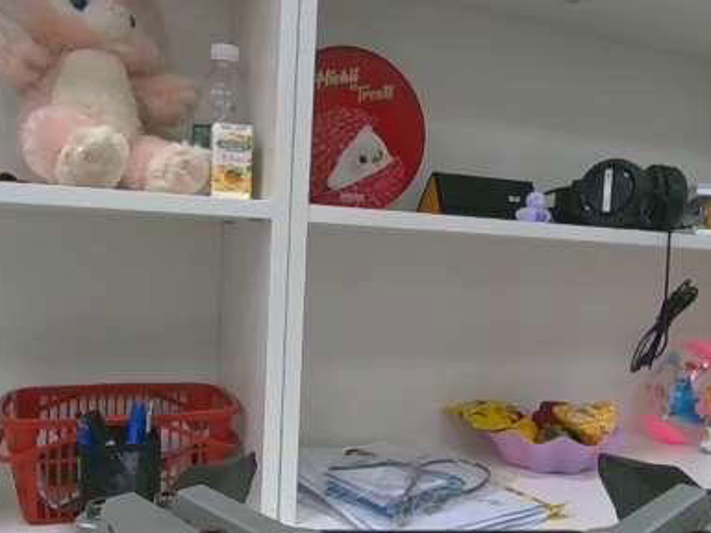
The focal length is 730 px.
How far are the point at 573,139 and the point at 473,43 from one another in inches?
9.15

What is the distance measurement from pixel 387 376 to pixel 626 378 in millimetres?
462

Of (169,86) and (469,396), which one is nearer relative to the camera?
(169,86)

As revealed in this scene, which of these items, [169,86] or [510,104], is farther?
[510,104]

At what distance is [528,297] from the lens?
1.150 m

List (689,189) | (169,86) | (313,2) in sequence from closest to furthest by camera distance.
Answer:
(313,2) → (169,86) → (689,189)

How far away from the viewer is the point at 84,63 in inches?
30.57

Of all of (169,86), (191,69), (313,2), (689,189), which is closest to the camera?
(313,2)

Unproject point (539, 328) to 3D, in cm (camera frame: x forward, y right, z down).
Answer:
(116.0, 30.0, 10.2)

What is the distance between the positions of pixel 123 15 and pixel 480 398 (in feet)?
2.393

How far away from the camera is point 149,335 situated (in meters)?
0.933

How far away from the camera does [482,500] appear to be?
0.824 meters

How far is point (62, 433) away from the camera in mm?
735

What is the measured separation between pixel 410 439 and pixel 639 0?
711mm

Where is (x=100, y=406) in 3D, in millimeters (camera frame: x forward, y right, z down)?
(900, -313, 174)

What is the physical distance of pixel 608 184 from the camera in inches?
38.22

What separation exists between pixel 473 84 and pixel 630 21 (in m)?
0.256

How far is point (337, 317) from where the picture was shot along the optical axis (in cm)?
103.2

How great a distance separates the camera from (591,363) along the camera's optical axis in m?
1.204

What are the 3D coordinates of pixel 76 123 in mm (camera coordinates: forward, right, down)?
(691, -258, -133)

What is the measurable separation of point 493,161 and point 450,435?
429 mm

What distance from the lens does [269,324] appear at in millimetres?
747

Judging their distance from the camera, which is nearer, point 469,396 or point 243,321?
point 243,321
